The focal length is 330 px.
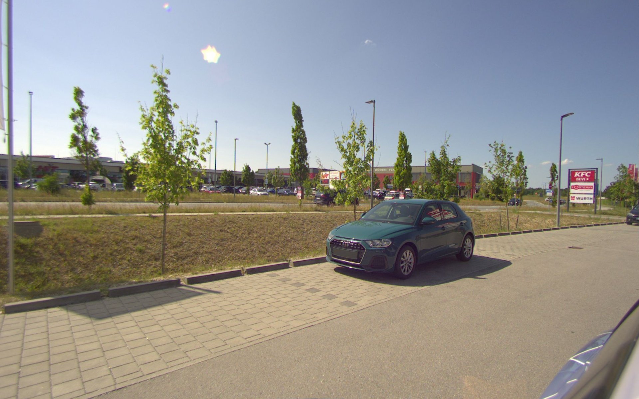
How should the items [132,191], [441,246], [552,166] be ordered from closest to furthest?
[441,246] → [132,191] → [552,166]

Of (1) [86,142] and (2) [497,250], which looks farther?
(1) [86,142]

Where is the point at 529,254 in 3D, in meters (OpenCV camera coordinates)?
(5.52, 1.46, 8.53)

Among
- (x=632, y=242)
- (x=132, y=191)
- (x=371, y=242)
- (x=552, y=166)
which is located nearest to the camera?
(x=371, y=242)

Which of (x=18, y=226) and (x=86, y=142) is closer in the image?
(x=18, y=226)

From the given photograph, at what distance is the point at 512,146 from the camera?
22.3 m

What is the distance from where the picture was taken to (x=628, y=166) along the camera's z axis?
122 feet

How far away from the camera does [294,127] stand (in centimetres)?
2335

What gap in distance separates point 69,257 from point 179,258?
303 centimetres

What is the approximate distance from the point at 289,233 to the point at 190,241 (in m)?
4.73

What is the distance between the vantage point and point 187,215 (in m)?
14.3

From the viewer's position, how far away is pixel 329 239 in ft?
22.2

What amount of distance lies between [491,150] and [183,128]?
820 inches

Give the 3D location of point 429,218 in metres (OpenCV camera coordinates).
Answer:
(2.25, 0.43, 6.47)

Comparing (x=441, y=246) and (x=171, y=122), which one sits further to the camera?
(x=171, y=122)

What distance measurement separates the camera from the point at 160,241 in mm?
11637

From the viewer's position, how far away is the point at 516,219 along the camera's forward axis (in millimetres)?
25802

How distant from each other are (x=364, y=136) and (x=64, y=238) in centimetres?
1136

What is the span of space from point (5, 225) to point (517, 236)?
1699cm

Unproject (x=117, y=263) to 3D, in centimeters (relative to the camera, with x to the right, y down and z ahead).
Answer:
(-606, 199, 1011)

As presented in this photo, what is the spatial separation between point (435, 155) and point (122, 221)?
1540cm

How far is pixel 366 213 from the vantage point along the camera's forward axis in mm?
7561

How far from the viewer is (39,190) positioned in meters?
30.1
